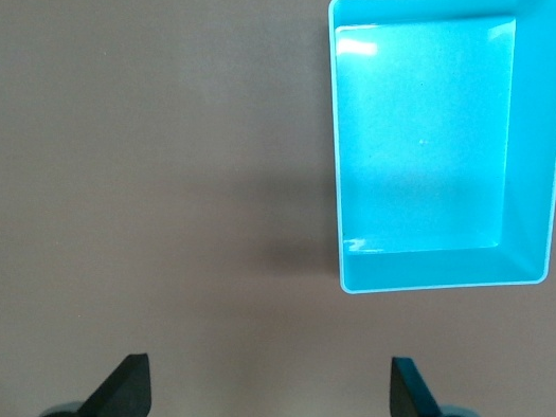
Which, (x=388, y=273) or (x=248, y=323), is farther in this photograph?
(x=248, y=323)

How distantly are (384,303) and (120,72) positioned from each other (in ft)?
1.538

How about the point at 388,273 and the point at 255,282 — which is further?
the point at 255,282

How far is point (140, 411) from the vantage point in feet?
0.469

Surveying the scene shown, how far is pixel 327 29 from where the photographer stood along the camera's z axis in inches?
19.58

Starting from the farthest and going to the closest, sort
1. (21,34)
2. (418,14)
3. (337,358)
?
(337,358) → (21,34) → (418,14)

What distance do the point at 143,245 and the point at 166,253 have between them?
0.112ft

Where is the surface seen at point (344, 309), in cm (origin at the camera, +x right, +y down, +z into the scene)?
(9.6, 14.6, 58.4)

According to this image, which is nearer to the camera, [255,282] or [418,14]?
[418,14]

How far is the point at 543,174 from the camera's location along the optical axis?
444 mm

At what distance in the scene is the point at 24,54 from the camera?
0.531 metres

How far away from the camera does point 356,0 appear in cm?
41.2

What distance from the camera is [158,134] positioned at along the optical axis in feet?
1.781

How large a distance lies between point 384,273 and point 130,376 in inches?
16.44

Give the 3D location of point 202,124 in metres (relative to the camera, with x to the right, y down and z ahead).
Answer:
(-0.096, -0.108, 0.536)

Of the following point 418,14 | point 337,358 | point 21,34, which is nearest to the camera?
point 418,14

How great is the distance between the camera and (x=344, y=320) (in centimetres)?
58.8

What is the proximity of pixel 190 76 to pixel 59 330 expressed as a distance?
1.390ft

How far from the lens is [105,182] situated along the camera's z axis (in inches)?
22.19

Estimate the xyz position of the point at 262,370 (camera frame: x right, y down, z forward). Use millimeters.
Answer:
(-24, 248, 619)

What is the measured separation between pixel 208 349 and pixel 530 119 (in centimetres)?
53.3

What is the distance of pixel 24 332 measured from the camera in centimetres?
63.0

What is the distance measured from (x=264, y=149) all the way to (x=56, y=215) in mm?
303
